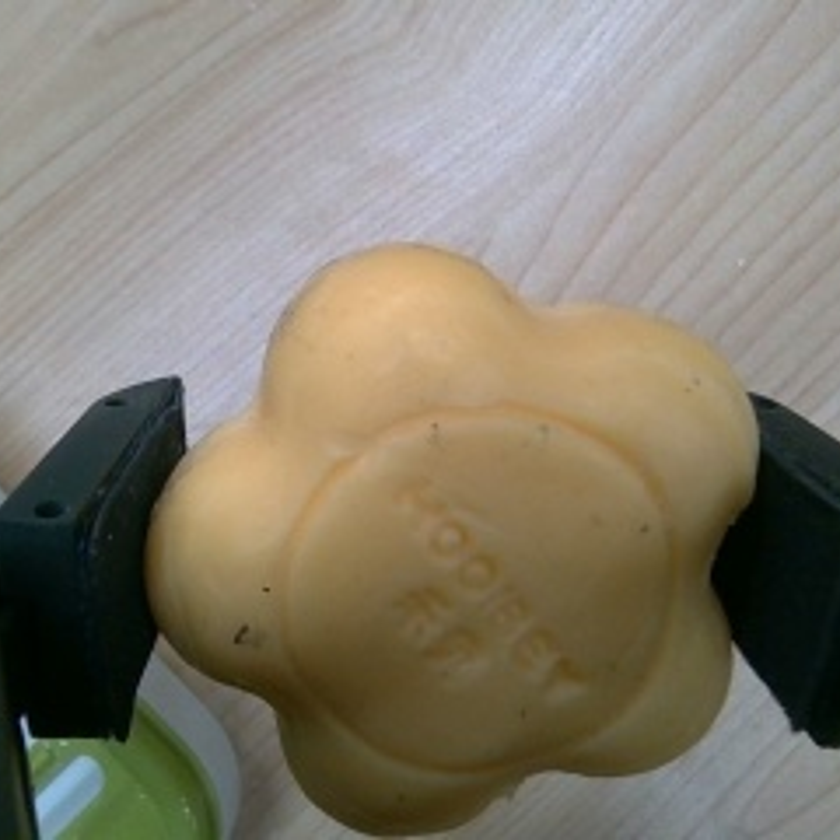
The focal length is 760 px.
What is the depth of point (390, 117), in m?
0.170
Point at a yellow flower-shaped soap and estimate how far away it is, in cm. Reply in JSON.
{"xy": [435, 537], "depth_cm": 6.6}
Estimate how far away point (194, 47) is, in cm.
17.4
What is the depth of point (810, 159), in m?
0.164
